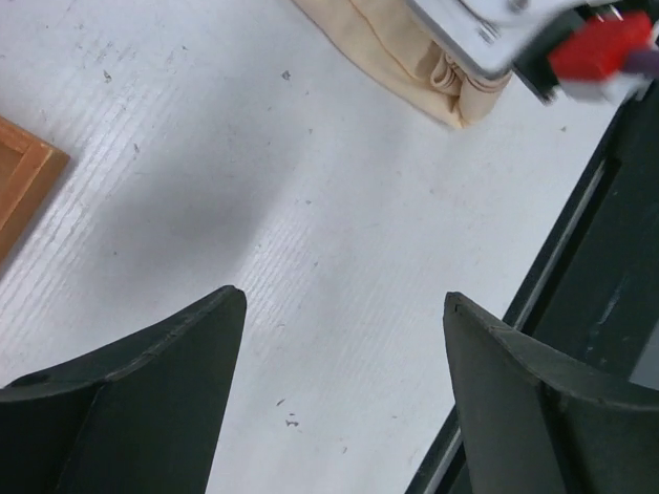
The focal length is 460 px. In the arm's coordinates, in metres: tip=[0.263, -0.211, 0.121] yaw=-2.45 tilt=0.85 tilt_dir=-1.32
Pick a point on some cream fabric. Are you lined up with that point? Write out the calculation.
Cream fabric: at (364, 19)
Where the gripper would land, going straight down: (259, 252)
Gap right in the picture ≈ 0.063 m
Gap up in the picture ≈ 0.132 m
Picture right, in the arm's axes = (cos(yaw), sin(yaw)) = (cos(-2.45), sin(-2.45)) = (-0.770, -0.638)
Picture up, in the arm's axes = (-sin(yaw), cos(yaw)) = (0.638, -0.770)
Move = gap right × picture right + gap up × picture up = 0.063 × (-0.770, -0.638) + 0.132 × (0.638, -0.770) = (0.036, -0.142) m
New position = tip + move = (0.263, -0.211) + (0.036, -0.142) = (0.299, -0.353) m
Length of the move = √(0.036² + (-0.142)²) = 0.146 m
Lined up (within 0.02 m)? 0.146 ≥ 0.02, so no
